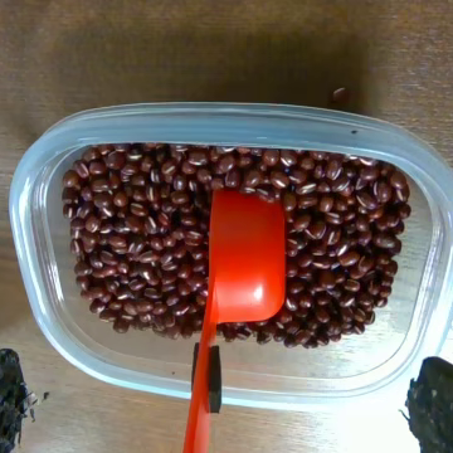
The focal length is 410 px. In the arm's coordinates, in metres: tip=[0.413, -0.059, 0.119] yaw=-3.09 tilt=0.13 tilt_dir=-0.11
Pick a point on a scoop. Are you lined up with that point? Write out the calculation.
Scoop: at (247, 219)
Spot straight below the gripper: (245, 255)
Gap right in the image ≈ 0.000 m
Gap up in the image ≈ 0.010 m
Image right, in the arm's axes = (cos(yaw), sin(yaw)) = (cos(-3.09), sin(-3.09)) = (-0.999, -0.052)
Image up, in the arm's axes = (-sin(yaw), cos(yaw)) = (0.052, -0.999)
Move = gap right · image right + gap up · image up = 0.000 · (-0.999, -0.052) + 0.010 · (0.052, -0.999) = (0.001, -0.010) m
New position = tip + move = (0.413, -0.059) + (0.001, -0.010) = (0.414, -0.069) m
Length of the move = √(0.001² + (-0.010)²) = 0.010 m
Lined up (within 0.02 m)? 0.010 < 0.02, so yes
